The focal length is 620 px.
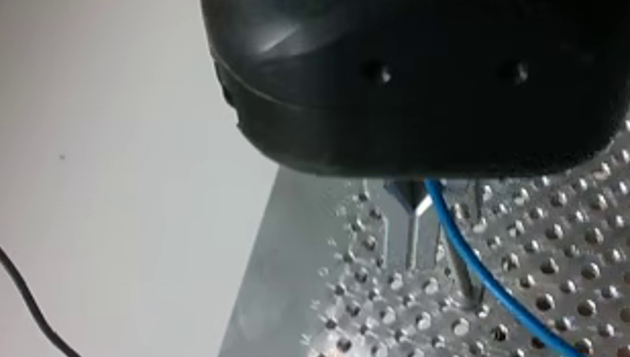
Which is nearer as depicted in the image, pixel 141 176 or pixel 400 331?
pixel 400 331

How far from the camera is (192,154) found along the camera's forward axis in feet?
4.00

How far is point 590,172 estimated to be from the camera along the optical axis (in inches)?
13.10

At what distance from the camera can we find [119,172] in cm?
126.2

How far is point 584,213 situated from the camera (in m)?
0.32

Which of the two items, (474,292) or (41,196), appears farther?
(41,196)

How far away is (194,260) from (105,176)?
30.8 centimetres

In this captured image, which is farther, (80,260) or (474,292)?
(80,260)

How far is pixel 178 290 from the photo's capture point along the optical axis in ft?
3.54

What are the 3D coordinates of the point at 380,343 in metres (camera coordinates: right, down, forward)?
(0.035, 0.088, 0.325)

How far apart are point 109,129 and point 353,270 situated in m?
1.10

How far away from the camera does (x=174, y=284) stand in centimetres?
108.7

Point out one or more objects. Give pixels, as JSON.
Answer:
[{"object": "blue cable", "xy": [506, 300]}]

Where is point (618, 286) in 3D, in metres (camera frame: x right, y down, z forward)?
(0.152, 0.054, 0.299)

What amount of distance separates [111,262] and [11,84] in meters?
0.65

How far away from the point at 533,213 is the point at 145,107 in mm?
1137

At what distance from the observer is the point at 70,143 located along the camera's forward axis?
4.493ft

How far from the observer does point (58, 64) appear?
5.093 feet
